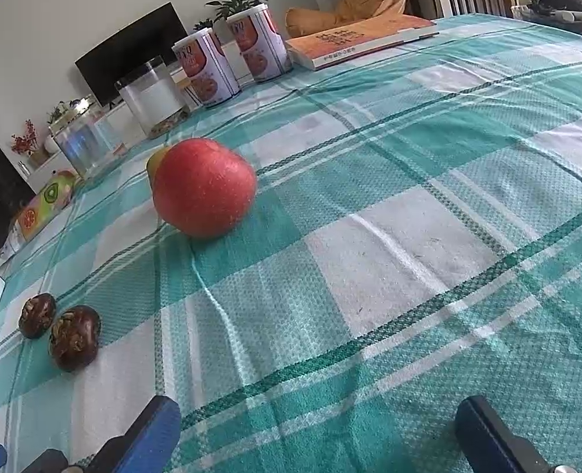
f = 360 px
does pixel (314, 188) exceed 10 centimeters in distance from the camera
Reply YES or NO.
YES
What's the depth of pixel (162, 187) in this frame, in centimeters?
21.2 centimeters
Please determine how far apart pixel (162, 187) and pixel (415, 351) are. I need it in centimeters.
17.1 centimeters
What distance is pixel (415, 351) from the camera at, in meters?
0.126 meters
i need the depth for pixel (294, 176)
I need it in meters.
0.259 meters
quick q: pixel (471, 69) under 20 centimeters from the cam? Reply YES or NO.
NO
